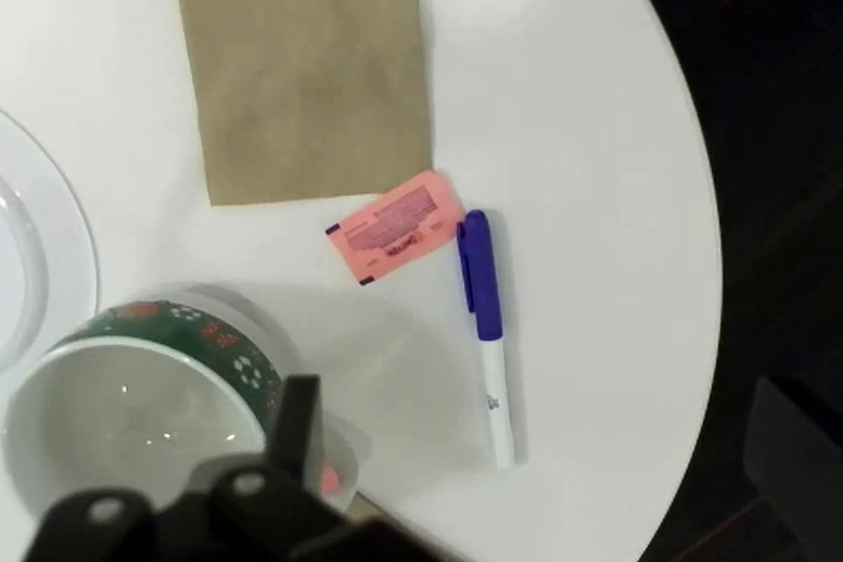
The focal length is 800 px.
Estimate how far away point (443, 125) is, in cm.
36.4
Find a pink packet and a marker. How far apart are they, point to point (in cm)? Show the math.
Pink packet: pixel (408, 219), depth ~ 37.8 cm
Marker: pixel (476, 239), depth ~ 37.1 cm
Gap across the image ~ 3.3 cm
Depth gap = 37.8 - 37.1 = 0.7 cm
Straight-line distance = sqrt(gap across the image**2 + depth gap**2) = sqrt(3.3**2 + 0.7**2) = 3.4 cm
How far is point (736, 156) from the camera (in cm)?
107.2
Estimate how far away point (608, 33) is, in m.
0.345
